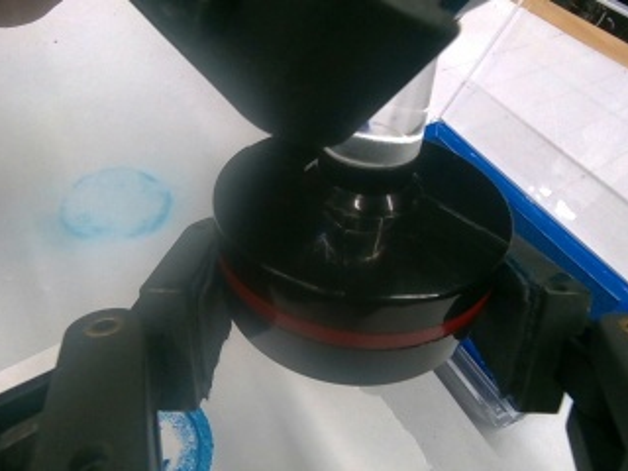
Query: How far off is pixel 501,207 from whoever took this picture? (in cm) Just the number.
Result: 8
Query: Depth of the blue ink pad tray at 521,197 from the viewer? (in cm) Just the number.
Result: 21
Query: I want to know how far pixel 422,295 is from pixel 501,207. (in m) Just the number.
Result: 0.03
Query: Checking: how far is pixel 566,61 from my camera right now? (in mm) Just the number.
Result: 340
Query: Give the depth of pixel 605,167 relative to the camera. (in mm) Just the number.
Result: 259
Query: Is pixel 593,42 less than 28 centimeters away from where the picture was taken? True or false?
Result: false
